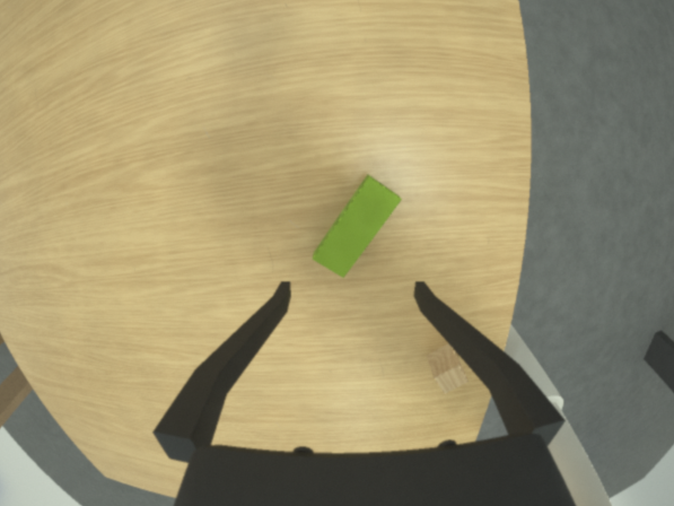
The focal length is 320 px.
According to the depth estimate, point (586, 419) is 1378mm from the camera.
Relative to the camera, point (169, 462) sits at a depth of 453mm.
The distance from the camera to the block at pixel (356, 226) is 259mm.
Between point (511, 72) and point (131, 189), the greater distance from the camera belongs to point (131, 189).
